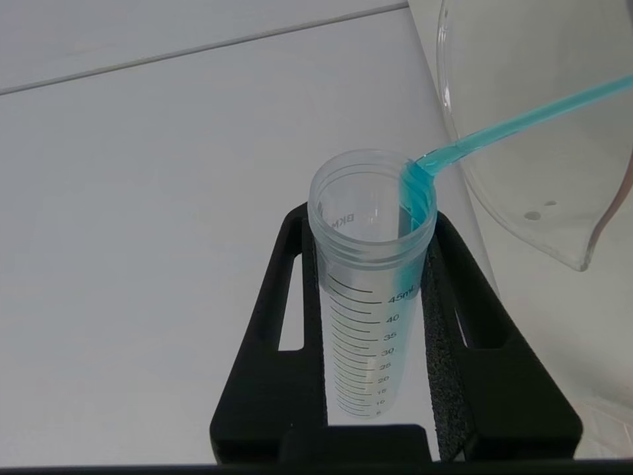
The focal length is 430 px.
**Question:** The surface at column 498, row 223 is how far from the tilted test tube at column 368, row 264?
**Answer:** 308 mm.

**Question:** The surface at column 234, row 281 is how far from the surface at column 517, row 38?
**Answer:** 276 mm.

**Question:** The surface at column 535, row 280 is how far from the surface at column 302, row 380?
**Answer:** 319 mm.

